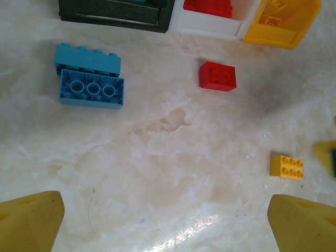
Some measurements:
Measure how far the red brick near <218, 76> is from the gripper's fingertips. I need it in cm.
23.0 cm.
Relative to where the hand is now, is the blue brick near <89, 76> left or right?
Left.
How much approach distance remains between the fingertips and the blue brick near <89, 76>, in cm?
14.7 cm.
